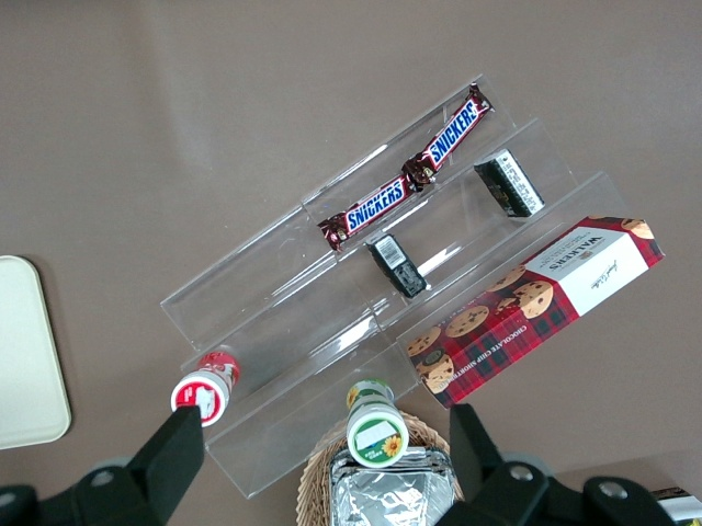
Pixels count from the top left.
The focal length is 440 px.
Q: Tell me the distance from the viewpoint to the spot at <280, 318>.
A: 59.5 cm
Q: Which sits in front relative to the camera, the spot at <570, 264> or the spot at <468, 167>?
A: the spot at <570, 264>
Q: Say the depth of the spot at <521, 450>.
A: 63.2 cm
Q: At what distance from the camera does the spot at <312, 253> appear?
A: 58.8 cm
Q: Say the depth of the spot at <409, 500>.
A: 54.6 cm
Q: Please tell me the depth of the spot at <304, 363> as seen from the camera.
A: 59.9 cm
